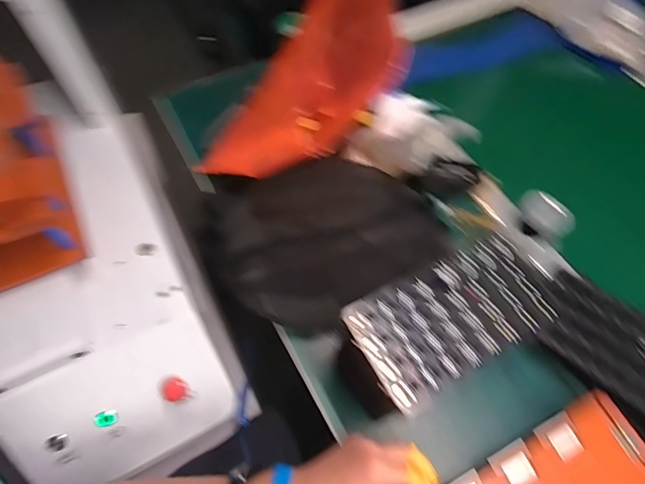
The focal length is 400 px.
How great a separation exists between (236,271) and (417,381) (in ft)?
0.880

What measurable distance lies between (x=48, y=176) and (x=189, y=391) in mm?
327

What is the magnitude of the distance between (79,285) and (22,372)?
0.395 ft

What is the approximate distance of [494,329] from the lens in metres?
0.387

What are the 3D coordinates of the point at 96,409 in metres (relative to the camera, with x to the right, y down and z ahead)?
(-0.285, 0.211, 0.496)

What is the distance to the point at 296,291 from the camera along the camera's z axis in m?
0.505

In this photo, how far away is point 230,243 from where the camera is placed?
52.5 centimetres

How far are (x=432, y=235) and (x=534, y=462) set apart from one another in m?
0.267

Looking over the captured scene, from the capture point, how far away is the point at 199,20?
1610 mm

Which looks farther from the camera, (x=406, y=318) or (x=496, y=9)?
(x=496, y=9)

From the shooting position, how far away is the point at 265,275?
0.513 m

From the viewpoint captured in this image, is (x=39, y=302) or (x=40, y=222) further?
(x=39, y=302)

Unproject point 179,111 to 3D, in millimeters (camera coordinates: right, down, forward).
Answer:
(-232, -212, 641)

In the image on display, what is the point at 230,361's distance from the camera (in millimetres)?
774

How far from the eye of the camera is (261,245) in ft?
1.700

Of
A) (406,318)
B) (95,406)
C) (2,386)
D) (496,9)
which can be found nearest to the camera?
(406,318)

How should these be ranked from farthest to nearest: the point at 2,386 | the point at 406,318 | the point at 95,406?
the point at 95,406, the point at 2,386, the point at 406,318

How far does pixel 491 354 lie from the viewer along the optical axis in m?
0.375

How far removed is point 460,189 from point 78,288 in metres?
0.560

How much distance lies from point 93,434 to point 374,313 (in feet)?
1.315

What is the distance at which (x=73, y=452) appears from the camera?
0.495m

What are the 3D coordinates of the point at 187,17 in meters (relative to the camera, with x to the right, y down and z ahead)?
(-0.544, -0.906, 1.593)

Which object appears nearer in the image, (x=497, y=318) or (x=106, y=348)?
(x=497, y=318)
